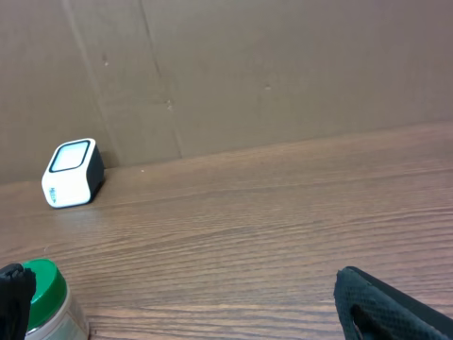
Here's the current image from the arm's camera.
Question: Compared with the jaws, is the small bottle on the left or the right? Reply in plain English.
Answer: My answer: left.

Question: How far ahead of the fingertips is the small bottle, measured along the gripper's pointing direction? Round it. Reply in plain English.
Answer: Roughly 11 cm ahead of the tips.

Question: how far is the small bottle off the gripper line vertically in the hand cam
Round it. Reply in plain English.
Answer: 15 cm down relative to the gripper axis.

